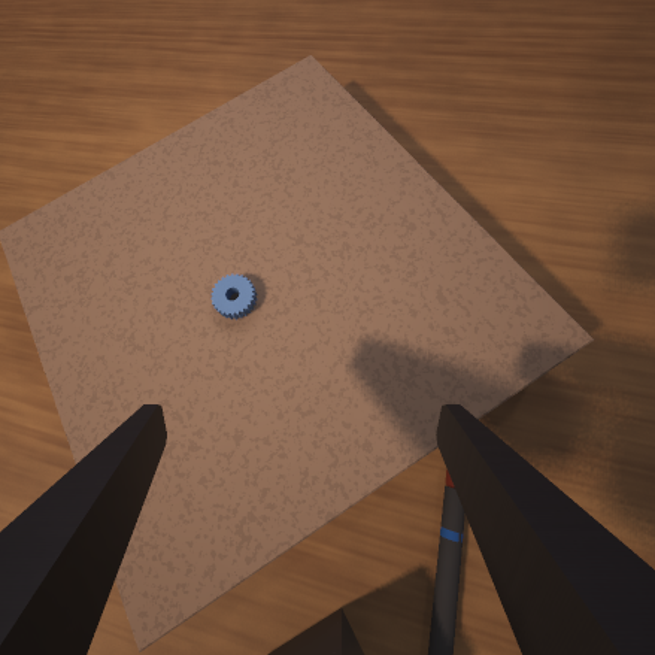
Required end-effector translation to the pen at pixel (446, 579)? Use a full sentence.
Along the gripper's own axes, the pen at pixel (446, 579) is offset from the fingertips by 7 centimetres to the right, 12 centimetres down and 3 centimetres forward.

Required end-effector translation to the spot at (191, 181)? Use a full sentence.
Along the gripper's own axes, the spot at (191, 181) is offset from the fingertips by 6 centimetres to the left, 5 centimetres up and 15 centimetres forward.

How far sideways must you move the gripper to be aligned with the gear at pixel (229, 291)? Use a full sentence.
Measured left/right from the fingertips, the gear at pixel (229, 291) sits 4 centimetres to the left.

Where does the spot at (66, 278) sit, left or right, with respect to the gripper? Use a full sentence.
Relative to my fingers, the spot at (66, 278) is on my left.

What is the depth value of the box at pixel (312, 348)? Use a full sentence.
The depth at the box at pixel (312, 348) is 17 centimetres.

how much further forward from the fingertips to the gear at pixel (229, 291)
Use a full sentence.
Along the tool axis, the gear at pixel (229, 291) sits beyond the tool tip by 10 centimetres.

